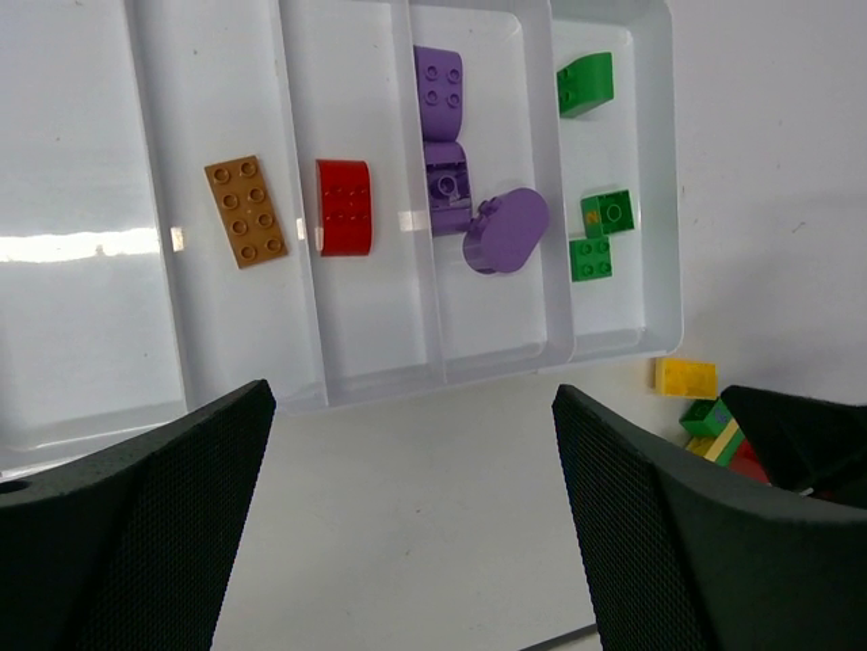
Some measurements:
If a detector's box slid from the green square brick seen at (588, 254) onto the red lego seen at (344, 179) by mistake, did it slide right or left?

left

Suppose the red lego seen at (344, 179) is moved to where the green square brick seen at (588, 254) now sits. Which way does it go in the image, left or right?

right

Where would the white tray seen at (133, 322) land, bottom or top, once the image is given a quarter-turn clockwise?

top

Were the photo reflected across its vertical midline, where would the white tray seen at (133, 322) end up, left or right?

right

